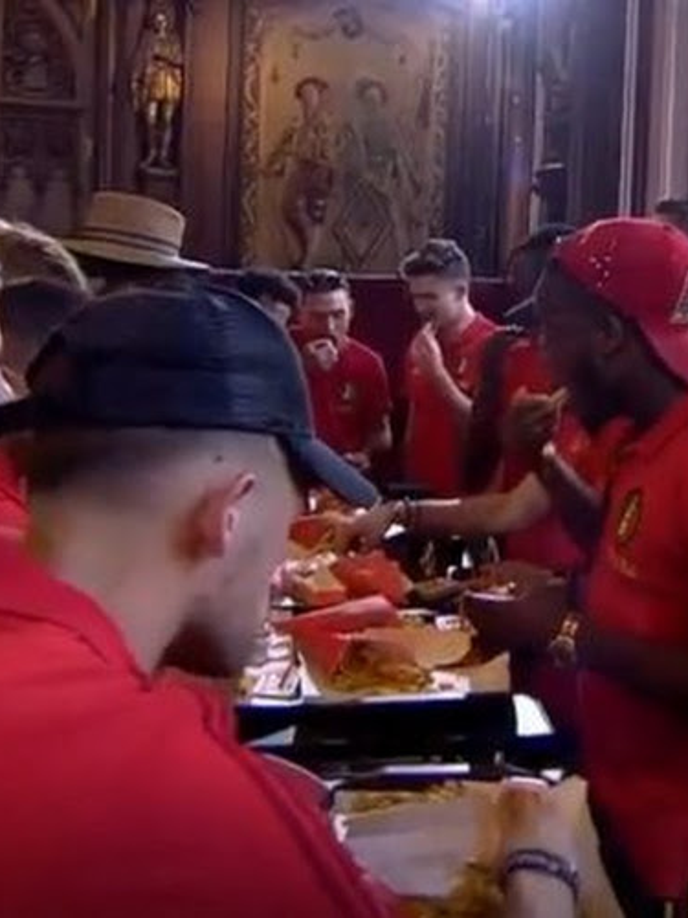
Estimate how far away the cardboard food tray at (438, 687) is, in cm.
266.6
